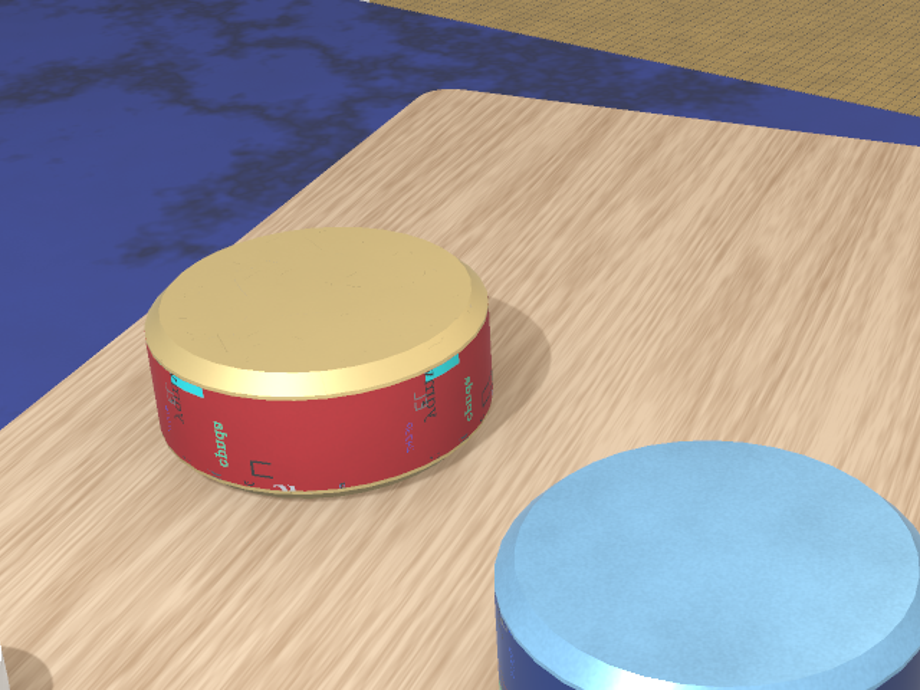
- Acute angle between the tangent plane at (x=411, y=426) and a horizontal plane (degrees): 90
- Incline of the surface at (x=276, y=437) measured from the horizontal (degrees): 90
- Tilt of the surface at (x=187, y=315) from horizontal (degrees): 0
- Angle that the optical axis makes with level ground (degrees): 30
